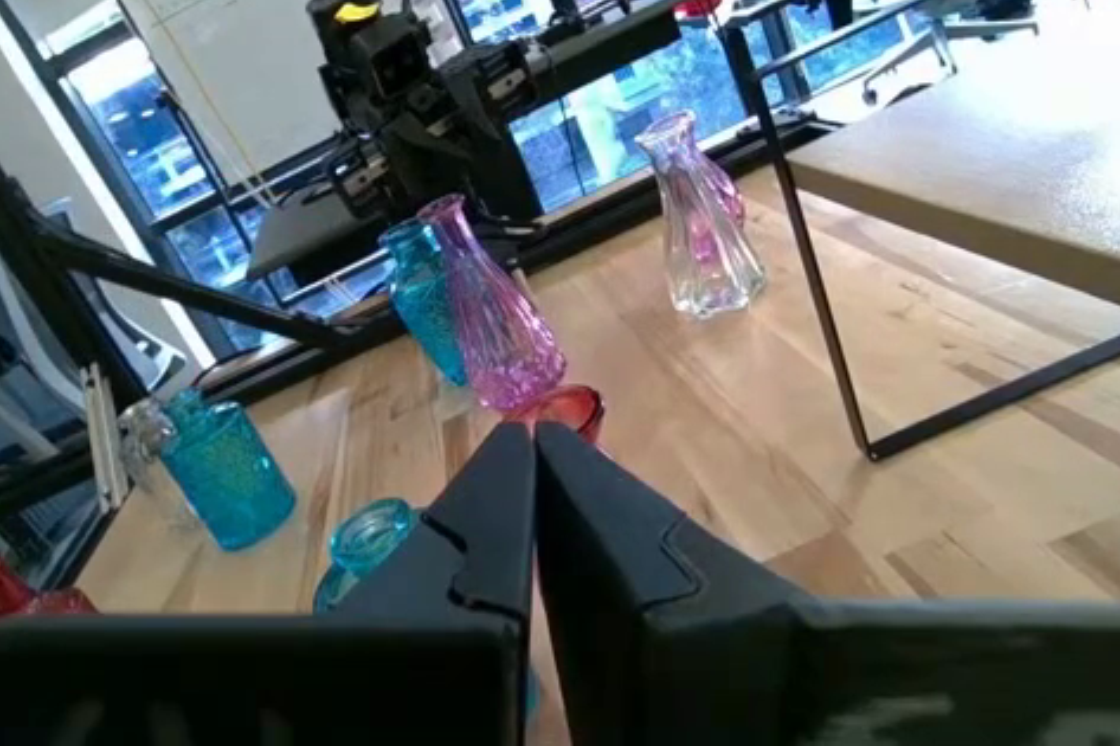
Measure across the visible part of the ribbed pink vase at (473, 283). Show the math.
Real size: about 15.1 cm
Endpoints: (433, 202), (533, 402)
Apparent size = sqrt((533 - 433)^2 + (402 - 202)^2) = 224 px
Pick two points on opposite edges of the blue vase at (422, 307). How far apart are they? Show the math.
Real size: about 10.7 cm
Endpoints: (405, 224), (434, 363)
Apparent size = sqrt((434 - 405)^2 + (363 - 224)^2) = 142 px
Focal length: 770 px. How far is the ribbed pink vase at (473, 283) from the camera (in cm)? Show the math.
Depth = focal length * real size / apparent size = 770 * 15.1 / 224 = 51.9 cm
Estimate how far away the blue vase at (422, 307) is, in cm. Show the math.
Depth = focal length * real size / apparent size = 770 * 10.7 / 142 = 58.0 cm
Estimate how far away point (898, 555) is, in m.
0.294
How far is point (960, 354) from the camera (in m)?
0.379
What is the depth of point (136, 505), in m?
0.683
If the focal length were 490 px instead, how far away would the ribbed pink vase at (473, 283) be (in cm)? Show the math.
Depth = focal length * real size / apparent size = 490 * 15.1 / 224 = 33.0 cm
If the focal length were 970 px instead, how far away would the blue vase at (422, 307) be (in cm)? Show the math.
Depth = focal length * real size / apparent size = 970 * 10.7 / 142 = 73.1 cm
